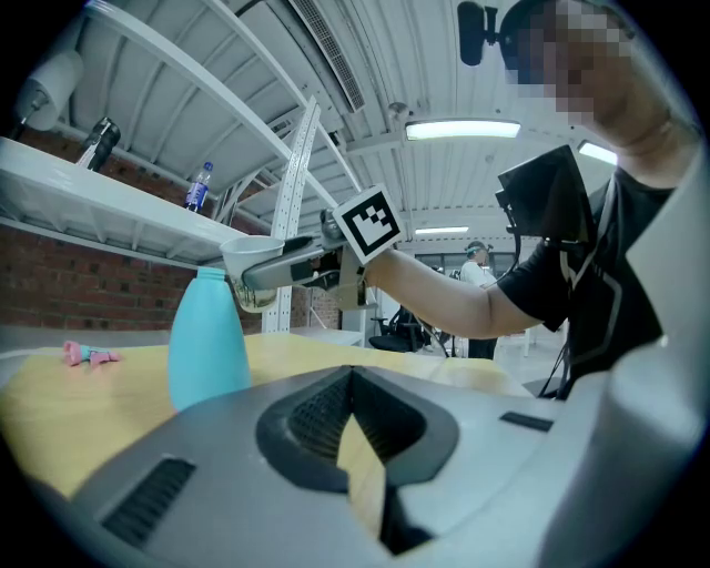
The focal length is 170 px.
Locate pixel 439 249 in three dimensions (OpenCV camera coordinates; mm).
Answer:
(2338, -978, 4233)

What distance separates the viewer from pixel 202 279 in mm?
116

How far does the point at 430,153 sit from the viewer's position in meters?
1.79

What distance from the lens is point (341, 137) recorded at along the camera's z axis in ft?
4.92

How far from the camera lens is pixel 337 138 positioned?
1.41 m

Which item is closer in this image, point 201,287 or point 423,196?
point 201,287

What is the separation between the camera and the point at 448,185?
7.731 ft

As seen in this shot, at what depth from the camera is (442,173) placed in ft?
6.95

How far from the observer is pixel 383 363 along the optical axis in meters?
0.31

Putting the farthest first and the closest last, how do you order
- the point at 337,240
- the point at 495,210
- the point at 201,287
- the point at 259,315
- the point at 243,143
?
the point at 495,210, the point at 259,315, the point at 243,143, the point at 337,240, the point at 201,287

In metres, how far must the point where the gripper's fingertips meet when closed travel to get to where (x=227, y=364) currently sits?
0.12

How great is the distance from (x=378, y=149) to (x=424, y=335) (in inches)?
88.54

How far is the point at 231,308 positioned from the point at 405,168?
2.79 meters

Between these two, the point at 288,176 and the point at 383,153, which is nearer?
the point at 288,176

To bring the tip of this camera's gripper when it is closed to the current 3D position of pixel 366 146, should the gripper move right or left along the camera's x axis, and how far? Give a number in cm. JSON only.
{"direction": "right", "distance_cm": 13.8}

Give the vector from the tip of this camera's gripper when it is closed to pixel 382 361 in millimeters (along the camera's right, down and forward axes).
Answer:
(49, 103, 212)

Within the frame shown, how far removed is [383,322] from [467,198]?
9.102ft

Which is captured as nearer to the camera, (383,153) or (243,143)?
(243,143)

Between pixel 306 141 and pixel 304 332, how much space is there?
126.0cm

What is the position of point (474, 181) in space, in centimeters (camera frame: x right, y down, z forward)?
(195.8, -169.2, 213.2)

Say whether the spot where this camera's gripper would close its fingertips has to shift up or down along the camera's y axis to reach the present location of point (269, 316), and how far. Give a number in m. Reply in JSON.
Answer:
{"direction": "down", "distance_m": 0.048}

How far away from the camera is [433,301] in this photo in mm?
229

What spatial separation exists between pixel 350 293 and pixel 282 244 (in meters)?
0.11

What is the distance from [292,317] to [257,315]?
1.283 ft

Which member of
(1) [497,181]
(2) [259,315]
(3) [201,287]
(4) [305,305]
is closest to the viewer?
(3) [201,287]

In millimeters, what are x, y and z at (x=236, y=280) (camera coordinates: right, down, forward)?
(-137, -5, 172)

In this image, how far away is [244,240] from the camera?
0.672 feet
